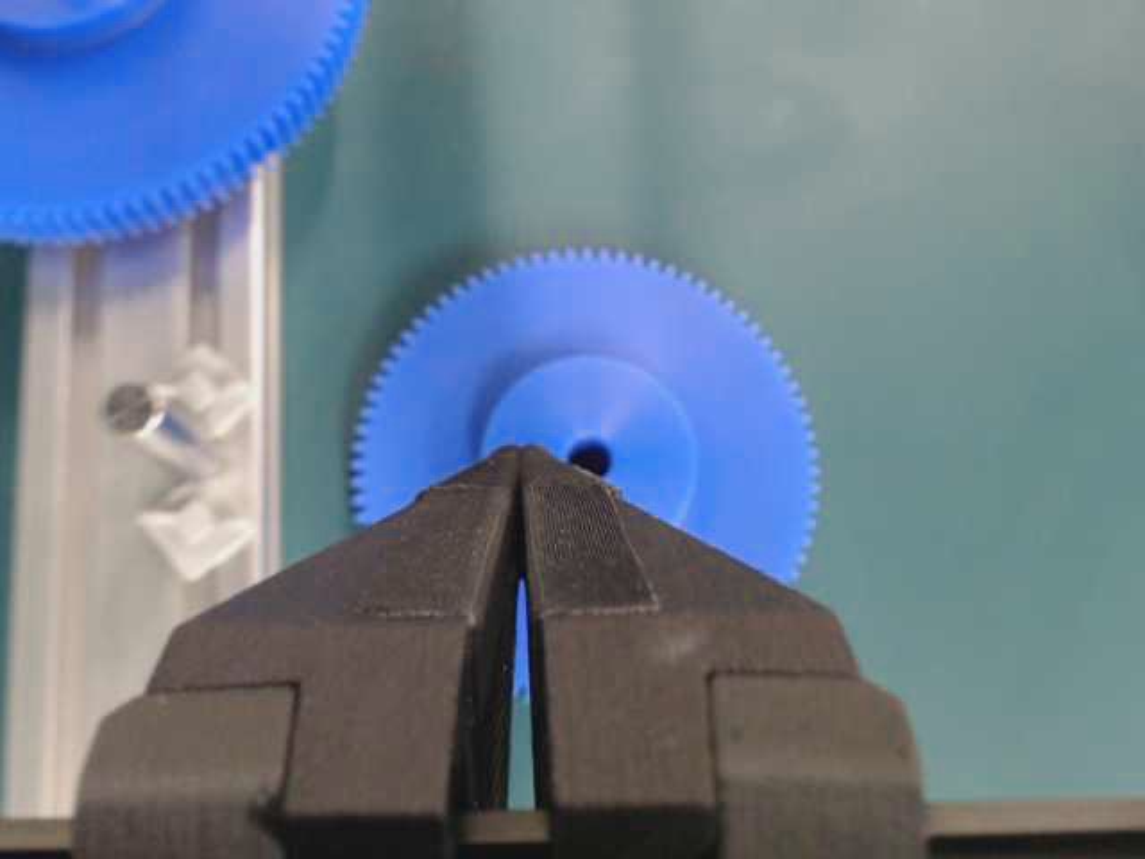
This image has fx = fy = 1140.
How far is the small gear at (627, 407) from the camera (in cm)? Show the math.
True span ≈ 12.5 cm
Edges: (377, 372), (813, 433)
Span in pixels = sqrt((813 - 377)^2 + (433 - 372)^2) = 440 px
Distance = focal length * true span / span in pixels = 1140 * 12.5 / 440 = 32.4 cm
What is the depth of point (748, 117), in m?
0.36
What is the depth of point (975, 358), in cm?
34.4
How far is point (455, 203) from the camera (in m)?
0.35
